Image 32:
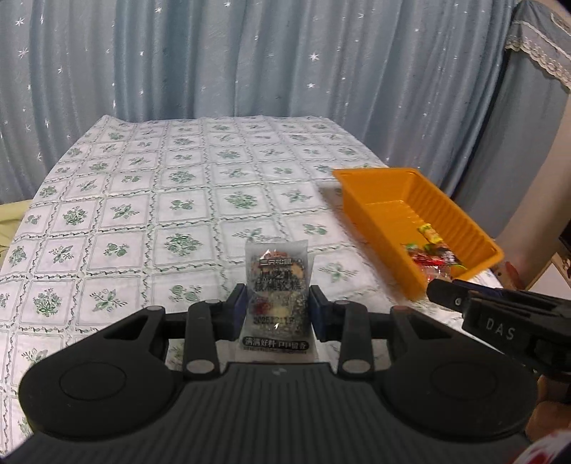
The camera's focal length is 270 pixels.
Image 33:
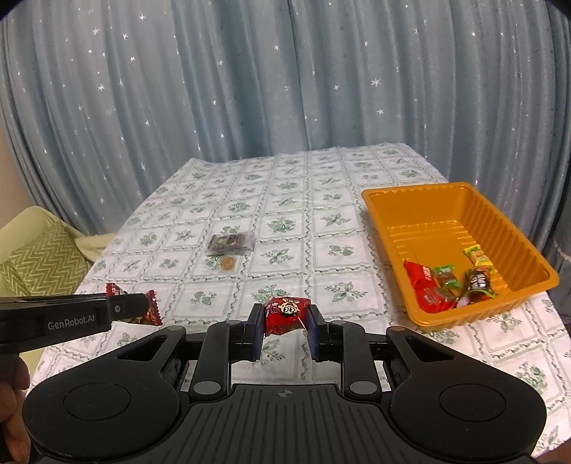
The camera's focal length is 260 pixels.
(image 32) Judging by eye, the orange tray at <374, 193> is 48.5 centimetres from the camera.
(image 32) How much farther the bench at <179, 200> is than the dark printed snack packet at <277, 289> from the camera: 28.0 centimetres.
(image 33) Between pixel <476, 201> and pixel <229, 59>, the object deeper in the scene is pixel <229, 59>.
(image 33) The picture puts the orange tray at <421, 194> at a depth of 40.8 centimetres.
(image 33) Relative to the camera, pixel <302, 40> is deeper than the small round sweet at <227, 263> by 21.6 centimetres.
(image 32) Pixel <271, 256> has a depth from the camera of 16.3 centimetres.
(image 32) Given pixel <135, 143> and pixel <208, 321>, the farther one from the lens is pixel <135, 143>.
